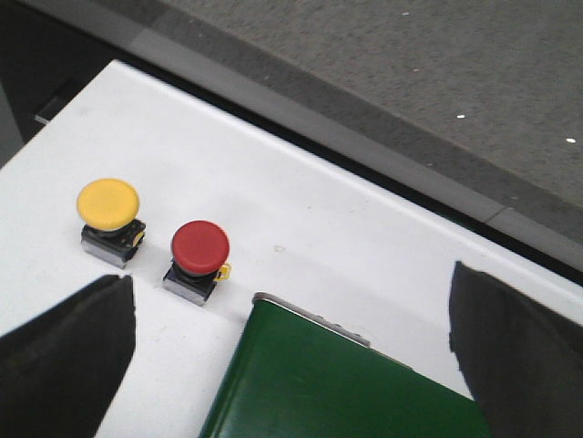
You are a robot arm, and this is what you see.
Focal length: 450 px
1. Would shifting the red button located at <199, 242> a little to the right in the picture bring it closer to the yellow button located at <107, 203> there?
No.
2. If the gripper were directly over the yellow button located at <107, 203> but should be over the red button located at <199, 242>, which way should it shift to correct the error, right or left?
Right.
